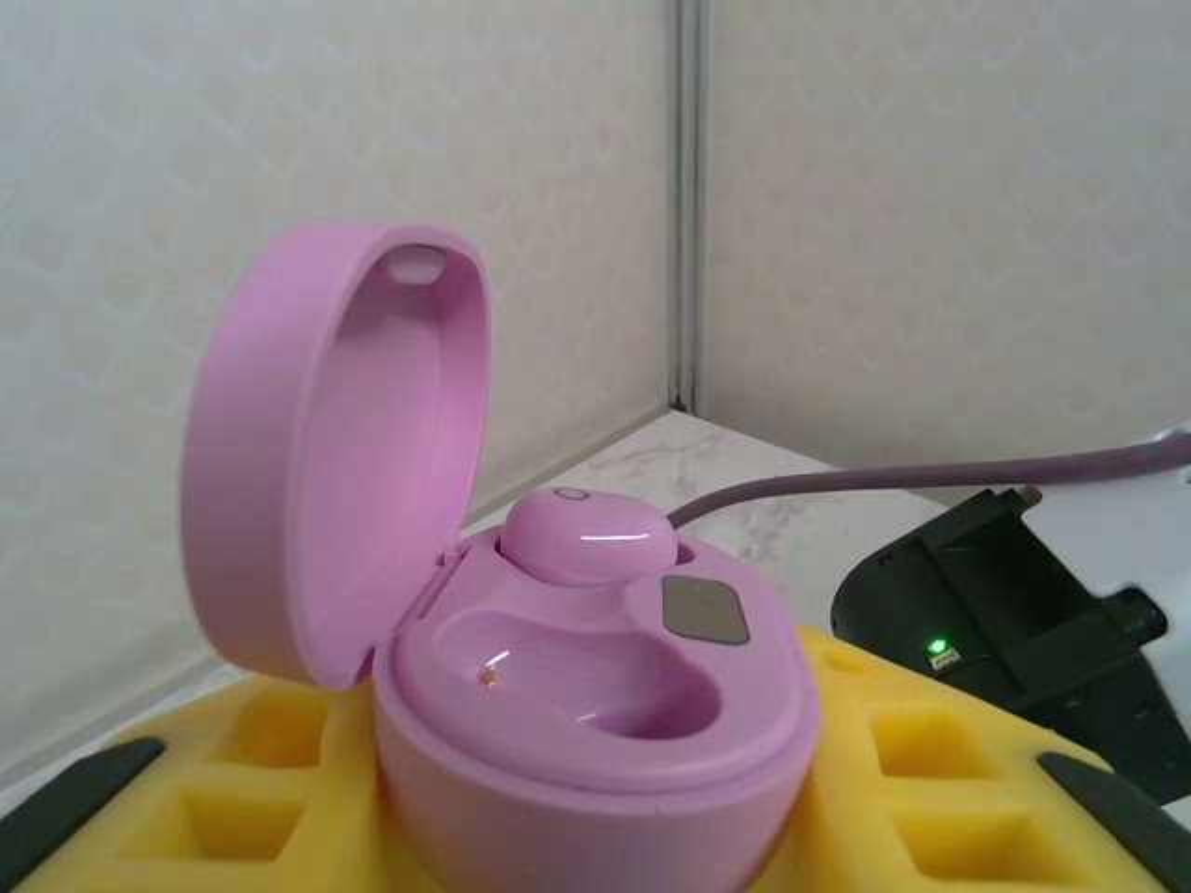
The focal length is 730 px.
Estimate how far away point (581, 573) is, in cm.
8.0
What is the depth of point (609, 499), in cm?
9.0
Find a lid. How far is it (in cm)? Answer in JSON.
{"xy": [335, 484], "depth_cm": 7.2}
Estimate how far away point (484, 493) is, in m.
0.795
